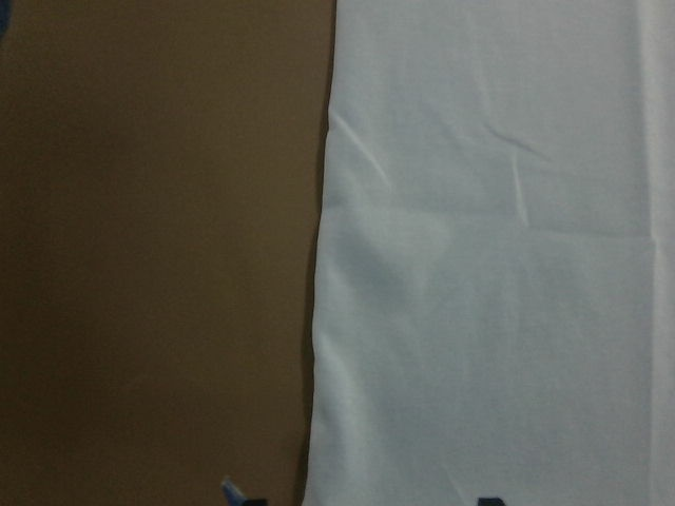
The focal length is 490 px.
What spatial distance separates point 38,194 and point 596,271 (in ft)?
0.704

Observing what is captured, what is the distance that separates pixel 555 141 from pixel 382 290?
0.099 m

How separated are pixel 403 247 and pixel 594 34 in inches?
5.25

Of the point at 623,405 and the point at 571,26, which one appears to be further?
the point at 571,26

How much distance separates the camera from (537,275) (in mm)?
196

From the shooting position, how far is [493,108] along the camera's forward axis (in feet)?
0.672

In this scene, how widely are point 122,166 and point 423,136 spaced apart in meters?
0.115

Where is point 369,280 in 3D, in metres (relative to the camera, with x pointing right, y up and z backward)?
(0.012, -0.009, -0.185)

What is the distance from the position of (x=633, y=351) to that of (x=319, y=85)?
6.51 inches

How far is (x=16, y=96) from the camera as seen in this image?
176 millimetres

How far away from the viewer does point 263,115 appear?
0.189 metres

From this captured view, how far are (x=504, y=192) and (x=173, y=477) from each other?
16.2cm

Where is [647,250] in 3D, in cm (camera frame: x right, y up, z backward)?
(13.0, 0.2, -20.5)

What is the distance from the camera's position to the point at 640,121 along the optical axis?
0.705ft

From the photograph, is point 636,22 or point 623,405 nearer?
point 623,405

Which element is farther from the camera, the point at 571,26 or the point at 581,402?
the point at 571,26

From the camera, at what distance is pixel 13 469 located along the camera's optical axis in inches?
6.21

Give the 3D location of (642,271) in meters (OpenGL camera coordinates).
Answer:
(0.127, -0.006, -0.204)

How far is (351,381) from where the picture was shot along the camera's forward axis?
0.586 feet

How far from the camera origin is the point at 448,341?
18.6 centimetres

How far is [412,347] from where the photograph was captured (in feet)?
0.603
